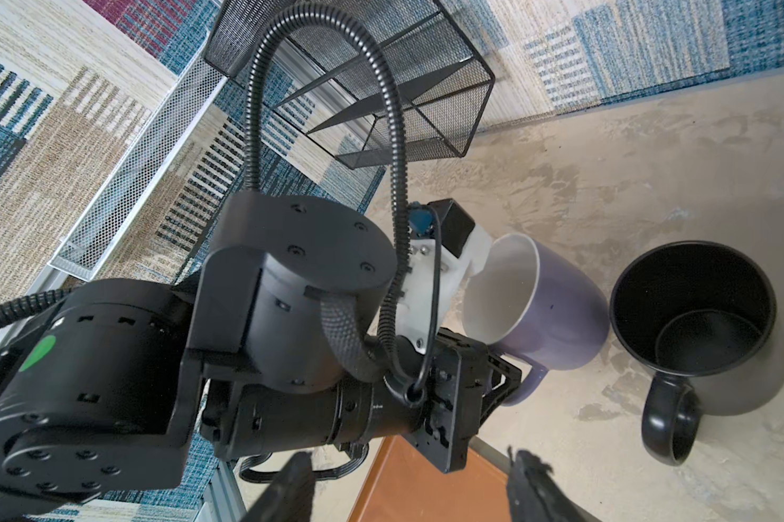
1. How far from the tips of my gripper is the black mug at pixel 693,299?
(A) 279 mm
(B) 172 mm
(A) 279 mm
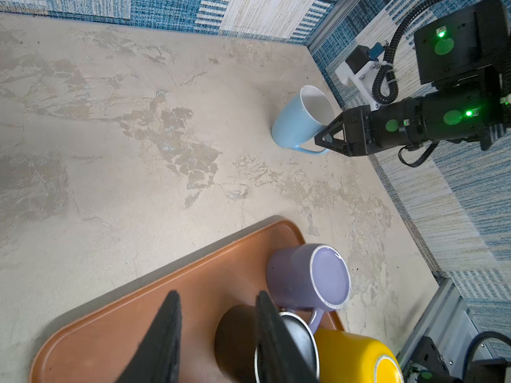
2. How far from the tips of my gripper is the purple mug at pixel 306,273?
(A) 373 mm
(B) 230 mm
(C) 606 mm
(B) 230 mm
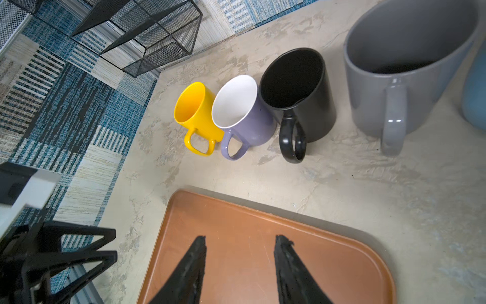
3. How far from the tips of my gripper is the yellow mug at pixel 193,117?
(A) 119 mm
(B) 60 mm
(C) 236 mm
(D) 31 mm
(C) 236 mm
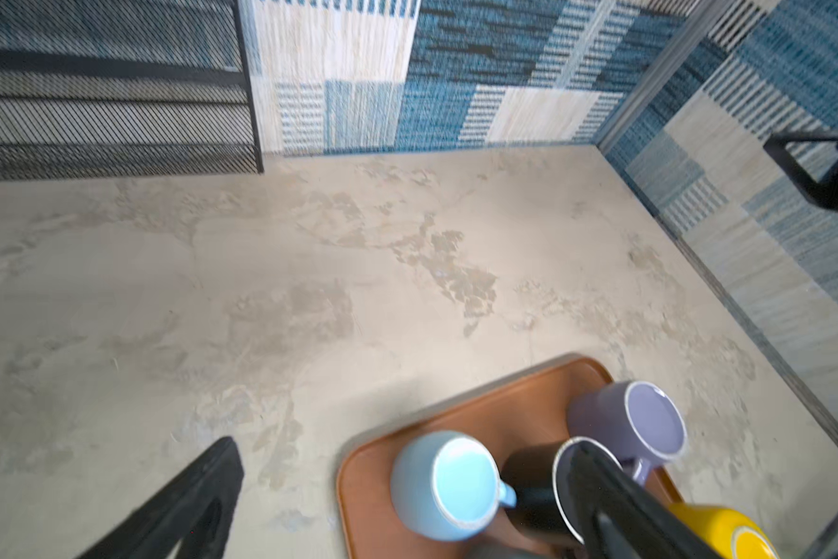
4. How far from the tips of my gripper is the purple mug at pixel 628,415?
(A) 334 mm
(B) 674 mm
(A) 334 mm
